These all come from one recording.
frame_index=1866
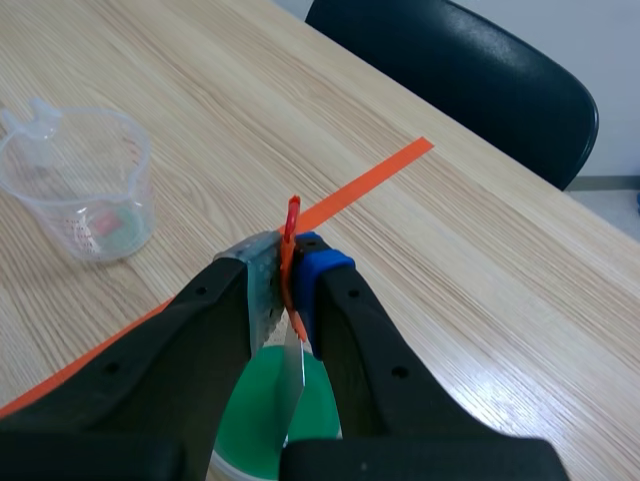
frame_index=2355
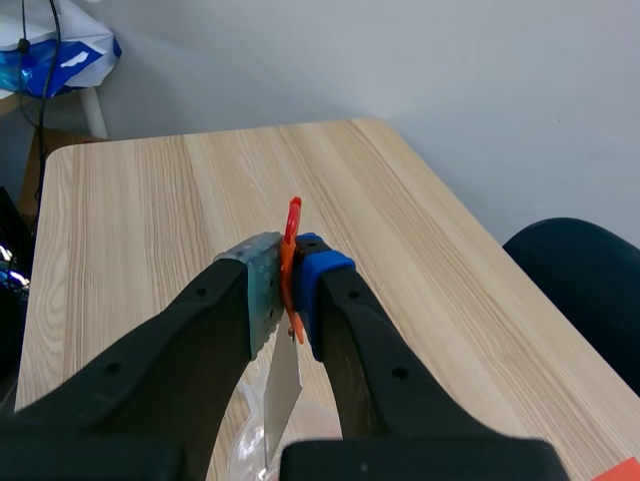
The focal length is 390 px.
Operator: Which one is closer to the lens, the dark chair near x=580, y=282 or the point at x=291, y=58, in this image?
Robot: I'd say the dark chair near x=580, y=282.
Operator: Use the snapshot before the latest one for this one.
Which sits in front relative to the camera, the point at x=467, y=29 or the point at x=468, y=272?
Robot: The point at x=468, y=272, I think.
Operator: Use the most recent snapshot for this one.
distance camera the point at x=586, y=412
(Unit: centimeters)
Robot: Roughly 40.0 centimeters.
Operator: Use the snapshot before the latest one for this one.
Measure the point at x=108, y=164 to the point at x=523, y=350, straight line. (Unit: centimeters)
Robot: About 37.2 centimeters.
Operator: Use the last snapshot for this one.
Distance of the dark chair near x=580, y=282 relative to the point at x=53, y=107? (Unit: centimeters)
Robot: Roughly 114.0 centimeters.
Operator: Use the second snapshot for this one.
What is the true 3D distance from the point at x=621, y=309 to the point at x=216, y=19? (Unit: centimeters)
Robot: I get 79.5 centimeters.
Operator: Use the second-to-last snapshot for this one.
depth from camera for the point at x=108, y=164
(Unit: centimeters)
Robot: Around 32.8 centimeters.
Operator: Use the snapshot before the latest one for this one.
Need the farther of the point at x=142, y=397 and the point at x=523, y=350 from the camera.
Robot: My answer is the point at x=523, y=350.
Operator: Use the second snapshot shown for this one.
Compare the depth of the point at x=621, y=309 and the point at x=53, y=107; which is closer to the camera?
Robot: Going with the point at x=621, y=309.
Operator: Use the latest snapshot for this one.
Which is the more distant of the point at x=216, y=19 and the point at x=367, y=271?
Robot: The point at x=216, y=19 is the farther one.
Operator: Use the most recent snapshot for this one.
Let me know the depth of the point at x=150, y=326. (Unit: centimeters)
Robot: The camera is 7.4 centimeters from the point at x=150, y=326.
